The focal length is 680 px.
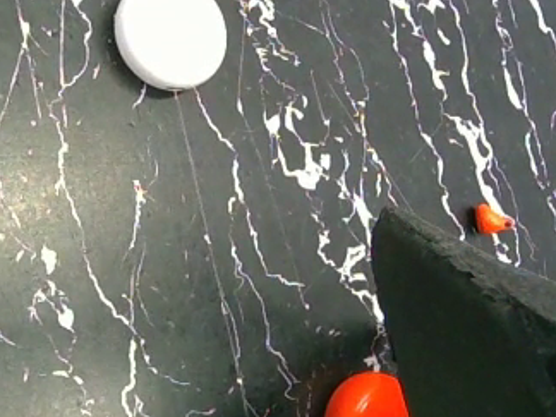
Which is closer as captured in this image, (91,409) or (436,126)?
(91,409)

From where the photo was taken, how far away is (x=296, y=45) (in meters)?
0.33

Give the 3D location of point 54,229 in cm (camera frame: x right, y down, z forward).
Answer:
(-8.3, 0.8, 24.3)

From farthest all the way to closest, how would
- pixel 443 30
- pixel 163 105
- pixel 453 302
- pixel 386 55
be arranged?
pixel 443 30 → pixel 386 55 → pixel 163 105 → pixel 453 302

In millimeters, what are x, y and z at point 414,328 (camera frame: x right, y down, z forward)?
(24, 21, 128)

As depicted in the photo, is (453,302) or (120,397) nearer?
(453,302)

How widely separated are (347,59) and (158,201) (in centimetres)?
13.8

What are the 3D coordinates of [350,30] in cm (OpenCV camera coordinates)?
(3.8, -9.4, 35.6)

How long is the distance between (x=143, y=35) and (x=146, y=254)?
87 mm

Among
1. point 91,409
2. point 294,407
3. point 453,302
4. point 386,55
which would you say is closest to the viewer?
point 453,302

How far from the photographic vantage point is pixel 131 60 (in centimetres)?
25.9

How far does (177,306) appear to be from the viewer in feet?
0.89

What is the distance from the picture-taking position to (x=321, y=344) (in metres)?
0.32

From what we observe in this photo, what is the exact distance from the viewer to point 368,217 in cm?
34.4

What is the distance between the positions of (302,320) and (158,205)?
8.6cm

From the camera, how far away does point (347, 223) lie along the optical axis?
335mm

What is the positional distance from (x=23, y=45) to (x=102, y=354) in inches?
4.74

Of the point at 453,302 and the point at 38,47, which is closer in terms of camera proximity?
the point at 453,302

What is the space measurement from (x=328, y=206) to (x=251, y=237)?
0.05 m

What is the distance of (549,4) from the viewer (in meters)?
0.48

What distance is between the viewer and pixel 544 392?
8.4 centimetres

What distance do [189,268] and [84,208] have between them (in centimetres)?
5.1

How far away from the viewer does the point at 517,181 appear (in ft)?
1.40
